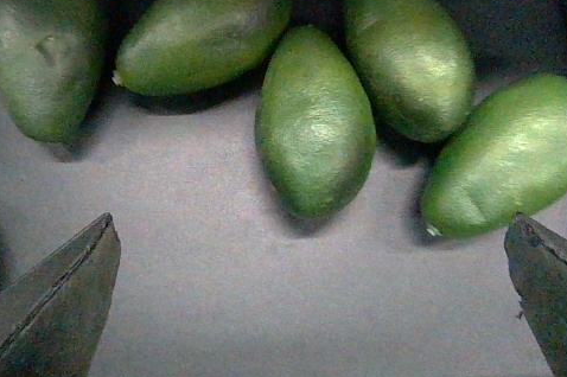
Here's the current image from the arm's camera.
1. The avocado, left of the hand or right of it?
Right, as far as I can tell.
2. How much reach is still needed along the approach axis to get level with the avocado?
9.7 centimeters along the approach axis.
